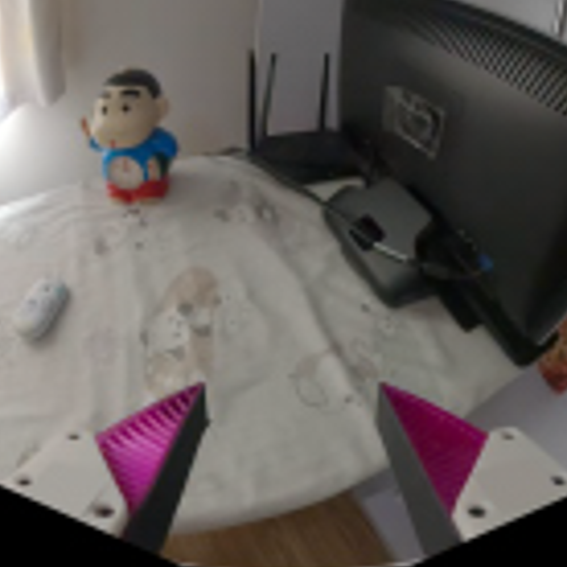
1. distance from camera to the white table at column 228, row 351? (Use "N/A" if it's out of view.)
41.8 cm.
2. dist the point at column 219, row 47 to the doll at column 133, row 141? (Use "N/A" if it's out of view.)
42.7 cm.
3. Locate the mouse and estimate the distance from the camera (cm). (Use "N/A" if it's out of view.)
column 43, row 310, 39.0 cm
4. The point at column 297, row 84: less than 200 cm from camera? Reply YES or NO.
YES.
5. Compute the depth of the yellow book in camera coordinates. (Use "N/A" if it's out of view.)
N/A
6. Where in the image do you see a monitor, and how far from the camera (in cm)? (Use "N/A" if it's out of view.)
column 495, row 145, 29.3 cm
7. The point at column 55, row 265 is how far from the camera?
46.4 cm.
